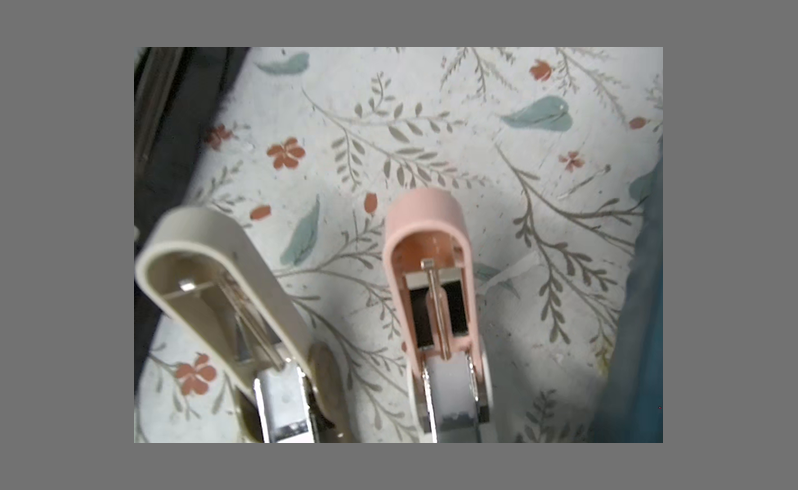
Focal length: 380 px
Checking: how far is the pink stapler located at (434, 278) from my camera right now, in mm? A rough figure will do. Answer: 109 millimetres
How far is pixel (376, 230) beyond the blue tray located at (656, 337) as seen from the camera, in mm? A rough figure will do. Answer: 94 millimetres
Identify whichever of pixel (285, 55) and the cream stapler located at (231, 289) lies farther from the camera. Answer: pixel (285, 55)
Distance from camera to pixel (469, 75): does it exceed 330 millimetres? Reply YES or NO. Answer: NO
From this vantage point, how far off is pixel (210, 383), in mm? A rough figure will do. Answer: 160 millimetres
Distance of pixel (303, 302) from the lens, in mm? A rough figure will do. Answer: 164 millimetres
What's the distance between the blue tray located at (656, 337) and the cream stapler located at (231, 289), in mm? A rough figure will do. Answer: 111 millimetres
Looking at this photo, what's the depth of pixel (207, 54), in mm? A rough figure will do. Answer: 192 millimetres
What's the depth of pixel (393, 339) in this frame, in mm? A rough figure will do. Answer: 152 millimetres
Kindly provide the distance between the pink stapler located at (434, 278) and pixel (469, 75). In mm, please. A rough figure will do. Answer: 121 millimetres
